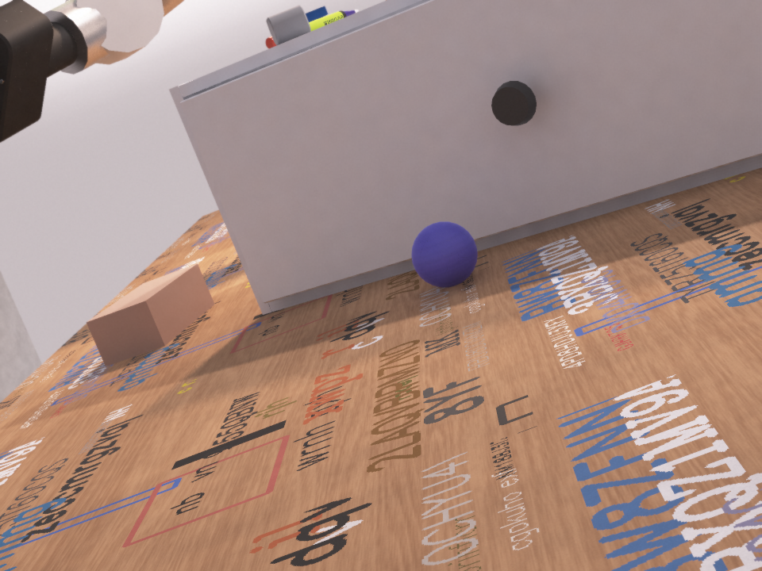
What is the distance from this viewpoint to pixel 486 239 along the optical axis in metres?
0.962

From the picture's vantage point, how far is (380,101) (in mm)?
949

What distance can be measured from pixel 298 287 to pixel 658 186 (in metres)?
0.269

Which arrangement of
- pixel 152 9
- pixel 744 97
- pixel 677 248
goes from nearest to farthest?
pixel 677 248 < pixel 744 97 < pixel 152 9

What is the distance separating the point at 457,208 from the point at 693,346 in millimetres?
396

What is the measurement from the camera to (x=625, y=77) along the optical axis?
87.3cm

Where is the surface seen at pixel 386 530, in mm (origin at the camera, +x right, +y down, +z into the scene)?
(2, 84, 497)

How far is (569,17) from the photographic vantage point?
87.6 cm

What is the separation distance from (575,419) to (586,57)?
0.394m

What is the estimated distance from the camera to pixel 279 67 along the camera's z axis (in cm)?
97.4

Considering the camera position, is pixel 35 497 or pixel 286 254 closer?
pixel 35 497

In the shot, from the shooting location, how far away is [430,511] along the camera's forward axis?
49.9cm

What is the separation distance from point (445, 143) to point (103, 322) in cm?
32.4

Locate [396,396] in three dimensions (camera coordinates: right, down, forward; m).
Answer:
(0.007, 0.051, 0.673)

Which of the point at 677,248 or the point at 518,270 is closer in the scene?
the point at 677,248

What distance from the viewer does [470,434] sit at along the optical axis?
22.41 inches

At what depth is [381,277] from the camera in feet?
3.302
